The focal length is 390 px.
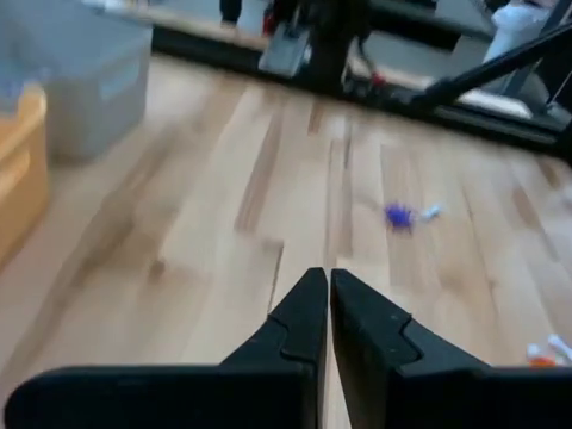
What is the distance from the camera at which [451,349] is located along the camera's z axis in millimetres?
62

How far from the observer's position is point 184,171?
351mm

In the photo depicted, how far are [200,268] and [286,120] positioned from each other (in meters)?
0.241

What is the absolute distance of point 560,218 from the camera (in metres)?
0.416

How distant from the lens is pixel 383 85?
0.533m

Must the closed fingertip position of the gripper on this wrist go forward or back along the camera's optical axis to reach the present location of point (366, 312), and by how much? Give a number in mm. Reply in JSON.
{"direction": "back", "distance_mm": 32}

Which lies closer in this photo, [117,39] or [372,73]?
[117,39]

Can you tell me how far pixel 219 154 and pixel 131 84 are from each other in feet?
0.329

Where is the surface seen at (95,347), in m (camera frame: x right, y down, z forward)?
(-0.109, 0.076, 0.221)

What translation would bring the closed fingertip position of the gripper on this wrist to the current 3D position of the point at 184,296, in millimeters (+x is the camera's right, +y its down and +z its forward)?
(-80, 34, 148)

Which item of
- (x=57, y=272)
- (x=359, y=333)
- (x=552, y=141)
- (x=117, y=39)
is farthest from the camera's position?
(x=552, y=141)

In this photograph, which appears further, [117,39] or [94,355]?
[117,39]

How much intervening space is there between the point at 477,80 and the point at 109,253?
0.457 m

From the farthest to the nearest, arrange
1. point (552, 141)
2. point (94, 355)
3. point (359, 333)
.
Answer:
point (552, 141)
point (94, 355)
point (359, 333)

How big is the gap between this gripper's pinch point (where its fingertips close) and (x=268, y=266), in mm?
183

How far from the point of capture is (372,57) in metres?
0.815

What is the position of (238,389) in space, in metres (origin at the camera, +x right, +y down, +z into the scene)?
(-0.004, 0.016, 0.035)

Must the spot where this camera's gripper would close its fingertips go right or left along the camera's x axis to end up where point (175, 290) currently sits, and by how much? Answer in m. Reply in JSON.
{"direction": "left", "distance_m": 0.086}

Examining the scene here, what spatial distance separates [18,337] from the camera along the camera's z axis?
8.54 inches

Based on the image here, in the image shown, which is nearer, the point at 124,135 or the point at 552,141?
the point at 124,135

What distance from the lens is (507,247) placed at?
361mm

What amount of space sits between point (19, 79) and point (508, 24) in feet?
10.595

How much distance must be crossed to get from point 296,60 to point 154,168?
288mm

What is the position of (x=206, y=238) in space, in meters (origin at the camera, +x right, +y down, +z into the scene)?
(-0.061, 0.019, 0.297)

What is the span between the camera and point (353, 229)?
1.108ft

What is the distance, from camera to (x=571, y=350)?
0.918 ft

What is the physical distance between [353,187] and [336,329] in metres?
0.303
